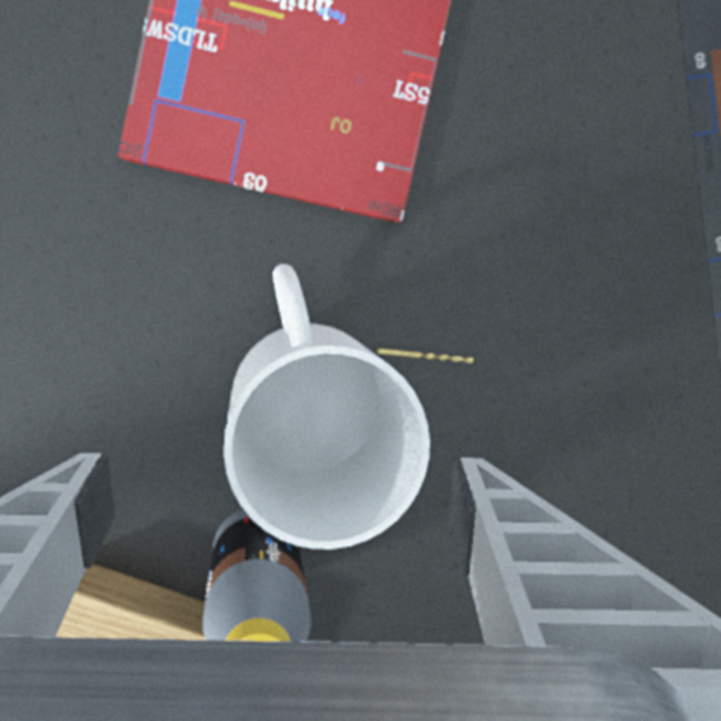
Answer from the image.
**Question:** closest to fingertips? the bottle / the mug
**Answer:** bottle

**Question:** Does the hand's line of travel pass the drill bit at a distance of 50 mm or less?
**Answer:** No.

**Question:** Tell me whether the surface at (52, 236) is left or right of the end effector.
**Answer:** left

